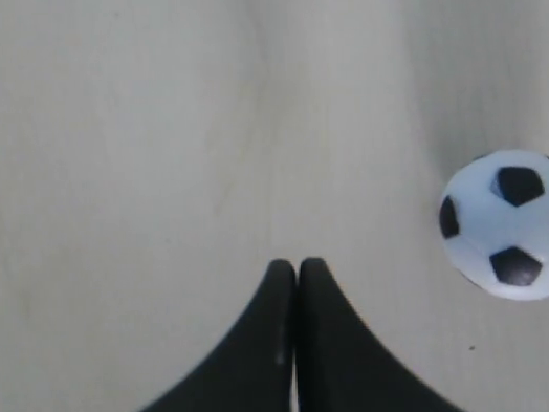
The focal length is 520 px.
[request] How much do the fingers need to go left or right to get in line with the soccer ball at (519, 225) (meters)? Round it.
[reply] 0.05 meters to the right
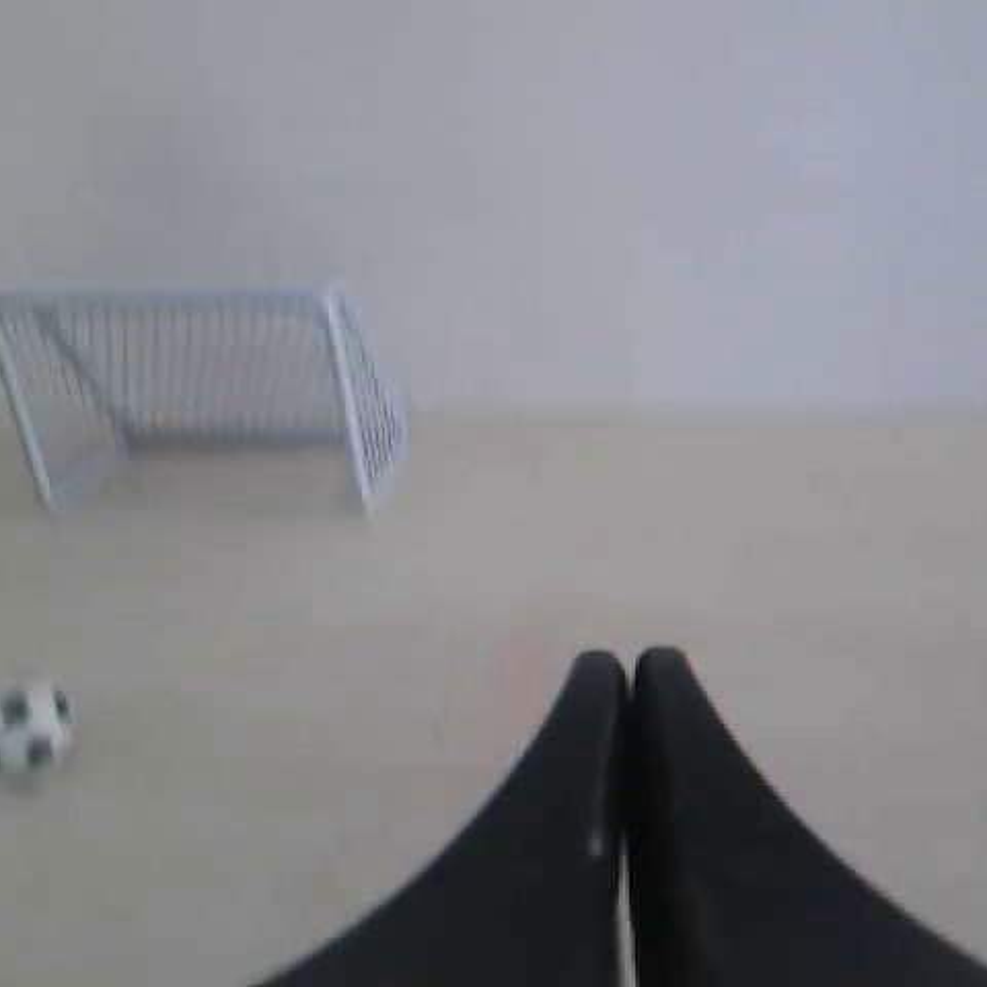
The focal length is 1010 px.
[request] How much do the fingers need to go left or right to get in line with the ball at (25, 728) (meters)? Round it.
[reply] 0.25 meters to the left
